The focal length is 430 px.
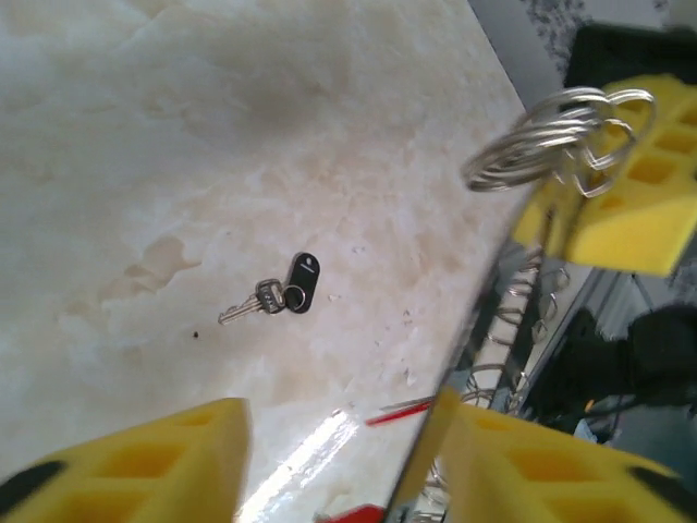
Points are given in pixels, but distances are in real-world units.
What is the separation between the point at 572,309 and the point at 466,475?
55.6 centimetres

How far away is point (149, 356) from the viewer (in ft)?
0.809

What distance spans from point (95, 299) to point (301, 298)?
13.2cm

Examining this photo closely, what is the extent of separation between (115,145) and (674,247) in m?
0.288

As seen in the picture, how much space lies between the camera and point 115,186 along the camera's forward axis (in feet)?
0.857

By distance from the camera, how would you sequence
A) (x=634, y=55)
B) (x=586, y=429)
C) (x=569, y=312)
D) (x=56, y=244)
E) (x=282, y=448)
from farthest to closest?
(x=569, y=312) → (x=586, y=429) → (x=282, y=448) → (x=56, y=244) → (x=634, y=55)

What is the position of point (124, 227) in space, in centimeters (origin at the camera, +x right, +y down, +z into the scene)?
(-13.1, -2.3, 25.8)

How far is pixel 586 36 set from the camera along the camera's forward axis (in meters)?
0.167

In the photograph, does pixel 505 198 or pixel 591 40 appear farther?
pixel 505 198

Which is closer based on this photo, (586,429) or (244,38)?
(244,38)

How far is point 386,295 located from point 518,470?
0.997 feet

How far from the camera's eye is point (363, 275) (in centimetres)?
36.0

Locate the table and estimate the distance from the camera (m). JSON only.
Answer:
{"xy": [163, 131], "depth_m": 0.289}

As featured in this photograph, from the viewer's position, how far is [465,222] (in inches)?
18.38

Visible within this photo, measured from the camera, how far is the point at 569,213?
127mm

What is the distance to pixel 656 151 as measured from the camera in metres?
0.127

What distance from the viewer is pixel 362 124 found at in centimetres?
41.1

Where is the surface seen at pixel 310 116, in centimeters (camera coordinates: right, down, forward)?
(-2.7, -13.0, 37.5)

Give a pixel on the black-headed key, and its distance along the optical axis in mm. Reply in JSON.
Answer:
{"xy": [292, 294], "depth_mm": 311}
